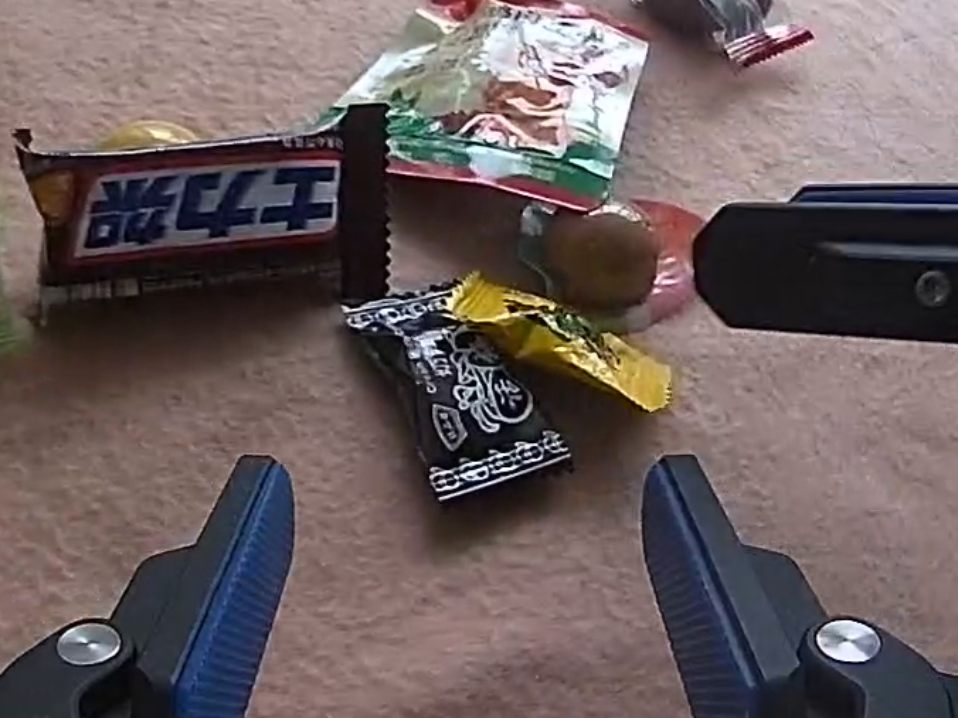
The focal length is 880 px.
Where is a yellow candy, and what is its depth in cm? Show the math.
Position in the image: (568, 334)
Edge pixels: (445, 295), (672, 387)
Size in the image = sqrt((672 - 445)^2 + (387 - 295)^2) = 245 px
Physical size: about 5.0 cm
Distance = focal length * physical size / size in the image = 880 * 5.0 / 245 = 18.0 cm
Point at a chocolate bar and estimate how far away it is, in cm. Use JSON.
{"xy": [200, 215], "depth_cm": 16.0}
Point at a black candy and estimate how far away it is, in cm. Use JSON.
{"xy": [469, 400], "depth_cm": 16.0}
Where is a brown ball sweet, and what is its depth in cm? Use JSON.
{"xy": [600, 249], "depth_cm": 18.9}
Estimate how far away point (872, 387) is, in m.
0.196
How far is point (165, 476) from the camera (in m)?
0.145
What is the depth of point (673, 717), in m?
0.134
